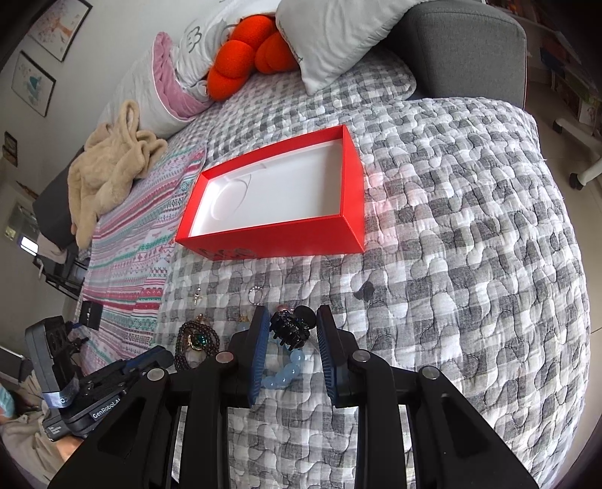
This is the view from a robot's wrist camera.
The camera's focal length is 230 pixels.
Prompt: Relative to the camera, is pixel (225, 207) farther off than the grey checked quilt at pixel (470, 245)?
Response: yep

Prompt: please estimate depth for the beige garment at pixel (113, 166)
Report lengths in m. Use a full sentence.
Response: The camera sees the beige garment at pixel (113, 166) at a depth of 0.710 m.

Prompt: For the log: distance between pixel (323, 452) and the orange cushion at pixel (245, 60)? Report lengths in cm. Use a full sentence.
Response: Measured in 3D, the distance from pixel (323, 452) to the orange cushion at pixel (245, 60) is 79.2 cm.

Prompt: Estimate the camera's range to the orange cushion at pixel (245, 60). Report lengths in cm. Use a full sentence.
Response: The camera is separated from the orange cushion at pixel (245, 60) by 47.1 cm.

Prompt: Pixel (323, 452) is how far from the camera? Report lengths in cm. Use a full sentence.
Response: The range from the camera to pixel (323, 452) is 12.4 cm.

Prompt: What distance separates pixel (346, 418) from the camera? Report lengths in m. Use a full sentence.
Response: From the viewpoint of this photo, pixel (346, 418) is 0.130 m away.

